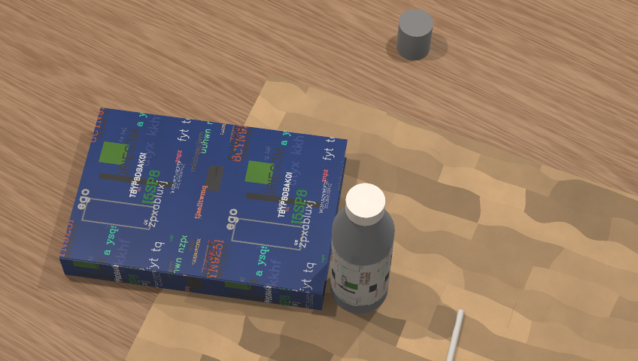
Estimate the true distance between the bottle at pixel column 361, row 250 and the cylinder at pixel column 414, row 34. approx 10.9 inches
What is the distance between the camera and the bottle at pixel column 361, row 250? The bottle at pixel column 361, row 250 sits about 41.3 inches away.
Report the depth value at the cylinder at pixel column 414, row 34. Maybe 49.1 inches.
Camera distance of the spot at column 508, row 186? That's 47.6 inches.
